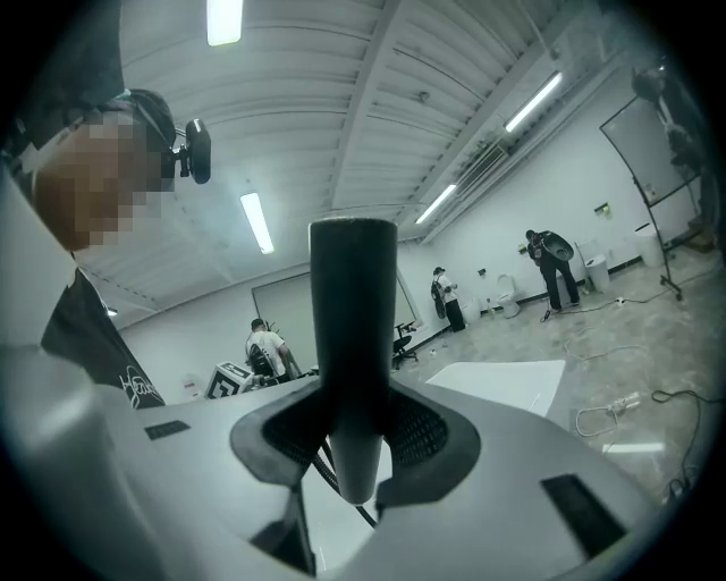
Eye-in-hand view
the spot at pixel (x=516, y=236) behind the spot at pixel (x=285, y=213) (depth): 0.4 m.
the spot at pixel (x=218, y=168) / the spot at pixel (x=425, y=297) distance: 4.3 m.
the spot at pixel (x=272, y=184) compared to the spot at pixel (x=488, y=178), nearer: The spot at pixel (x=272, y=184).
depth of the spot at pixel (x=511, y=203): 2.4 m.
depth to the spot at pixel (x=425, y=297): 4.0 m.
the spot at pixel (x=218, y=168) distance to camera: 1.1 m.
